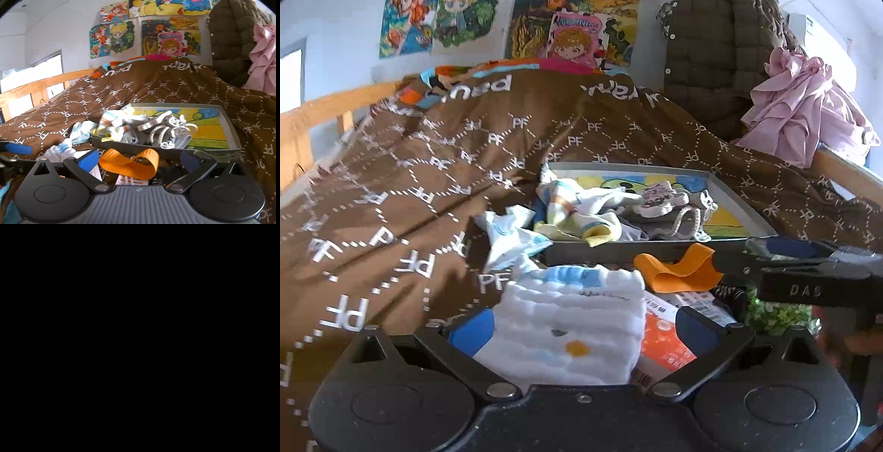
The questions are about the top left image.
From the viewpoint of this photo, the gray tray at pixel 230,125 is 27.5 centimeters away.
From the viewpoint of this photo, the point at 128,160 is 20.6 centimeters away.
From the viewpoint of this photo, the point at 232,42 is 48.5 centimeters away.
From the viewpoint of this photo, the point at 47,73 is 145.5 centimeters away.
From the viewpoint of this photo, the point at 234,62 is 50.4 centimeters away.
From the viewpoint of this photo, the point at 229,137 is 25.8 centimeters away.
